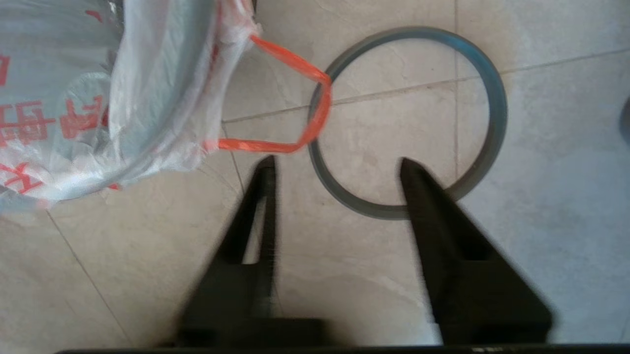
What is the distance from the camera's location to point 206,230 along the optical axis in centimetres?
48.7

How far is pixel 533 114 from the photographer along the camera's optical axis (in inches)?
16.00

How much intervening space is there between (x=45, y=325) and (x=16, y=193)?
63.8 centimetres

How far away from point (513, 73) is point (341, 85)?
0.695 ft

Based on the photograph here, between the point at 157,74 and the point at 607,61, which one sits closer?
the point at 157,74

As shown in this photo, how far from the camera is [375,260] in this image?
20.00 inches

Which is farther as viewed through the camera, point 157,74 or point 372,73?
point 372,73

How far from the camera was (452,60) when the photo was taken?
1.253 ft

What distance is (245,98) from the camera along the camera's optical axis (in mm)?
406

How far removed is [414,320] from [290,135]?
39.9 cm

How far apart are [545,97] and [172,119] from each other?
1.452 ft

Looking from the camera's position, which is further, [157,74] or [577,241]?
[577,241]

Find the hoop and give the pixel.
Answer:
(492, 107)

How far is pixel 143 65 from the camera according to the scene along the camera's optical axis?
13.7 cm

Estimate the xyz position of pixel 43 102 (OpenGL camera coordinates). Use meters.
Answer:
(-0.129, 0.036, -0.148)

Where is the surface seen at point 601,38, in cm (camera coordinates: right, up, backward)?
(33.5, 16.4, -36.6)

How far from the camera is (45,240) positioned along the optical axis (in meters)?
0.502

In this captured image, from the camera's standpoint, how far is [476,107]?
0.405 m
